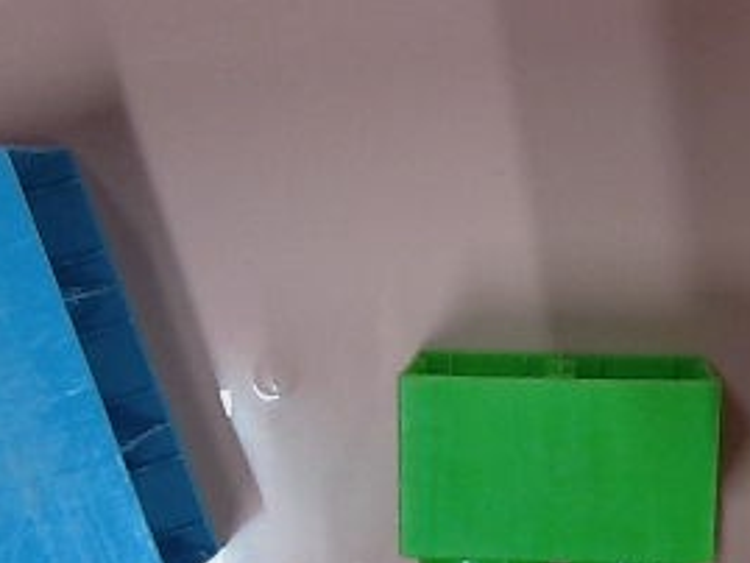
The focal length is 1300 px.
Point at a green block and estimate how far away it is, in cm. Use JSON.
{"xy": [542, 461], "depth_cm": 25.4}
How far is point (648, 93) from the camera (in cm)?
27.3
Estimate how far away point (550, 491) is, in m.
0.26
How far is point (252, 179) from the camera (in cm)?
28.0
